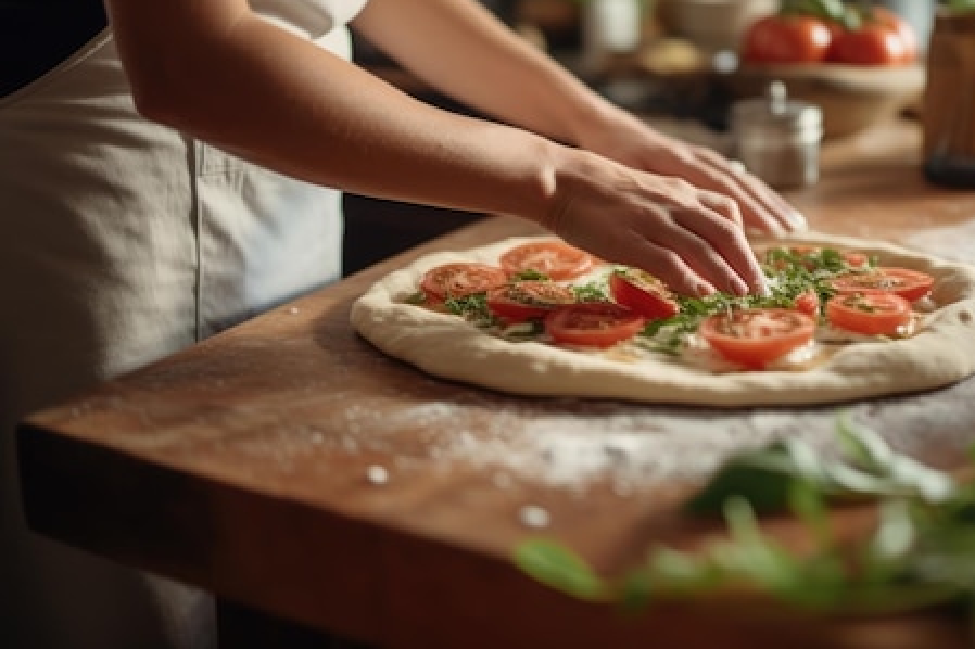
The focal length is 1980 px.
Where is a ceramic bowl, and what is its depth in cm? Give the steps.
Position in the image: (837, 92)
Endpoints: (722, 79), (919, 98)
Apparent size = √((919 - 722)² + (98 - 79)²) = 198 px
Actual size ≈ 16.3 cm
Distance = focal length × actual size / apparent size = 1980 × 16.3 / 198 = 163.0 cm
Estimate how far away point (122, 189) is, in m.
1.17
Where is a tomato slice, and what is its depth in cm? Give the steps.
Position in the image: (756, 335)
Endpoints: (700, 335), (815, 331)
Apparent size = √((815 - 700)² + (335 - 331)²) = 115 px
Actual size ≈ 6.2 cm
Distance = focal length × actual size / apparent size = 1980 × 6.2 / 115 = 106.7 cm
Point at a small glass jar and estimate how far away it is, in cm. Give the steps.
Position in the image: (778, 137)
Endpoints: (756, 98), (806, 185)
Apparent size = √((806 - 756)² + (185 - 98)²) = 100 px
Actual size ≈ 7.4 cm
Distance = focal length × actual size / apparent size = 1980 × 7.4 / 100 = 146.5 cm
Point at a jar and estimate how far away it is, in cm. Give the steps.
Position in the image: (967, 103)
Endpoints: (965, 11), (969, 187)
Apparent size = √((969 - 965)² + (187 - 11)²) = 176 px
Actual size ≈ 13.0 cm
Distance = focal length × actual size / apparent size = 1980 × 13.0 / 176 = 146.2 cm
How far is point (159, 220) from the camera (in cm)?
118.5
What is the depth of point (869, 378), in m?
1.03
